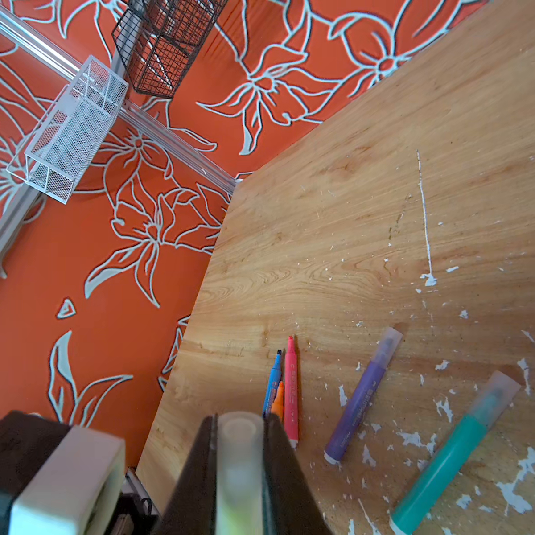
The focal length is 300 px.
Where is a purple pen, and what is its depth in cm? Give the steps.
Position in the image: (359, 402)
Endpoints: (329, 462), (395, 329)
Apparent span = sqrt((395 - 329)**2 + (462 - 329)**2) = 148 px
Real span ~ 13.3 cm
Depth = focal length * real span / apparent span = 300 * 13.3 / 148 = 27.0 cm
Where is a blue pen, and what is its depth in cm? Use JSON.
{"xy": [276, 368], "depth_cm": 39.9}
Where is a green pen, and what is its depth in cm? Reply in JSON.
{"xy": [499, 391], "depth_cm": 20.7}
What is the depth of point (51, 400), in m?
0.60
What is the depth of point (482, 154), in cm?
30.3
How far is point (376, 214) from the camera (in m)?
0.39
